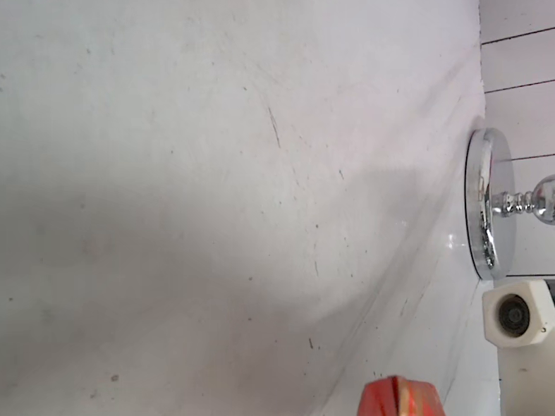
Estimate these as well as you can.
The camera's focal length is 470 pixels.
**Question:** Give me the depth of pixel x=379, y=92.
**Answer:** I'd say 11.3 inches.

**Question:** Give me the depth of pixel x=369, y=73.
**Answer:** I'd say 10.9 inches.

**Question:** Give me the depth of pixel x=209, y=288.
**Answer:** I'd say 6.4 inches.

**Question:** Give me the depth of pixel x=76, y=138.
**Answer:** I'd say 5.3 inches.

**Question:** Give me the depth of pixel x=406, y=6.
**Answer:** I'd say 13.1 inches.

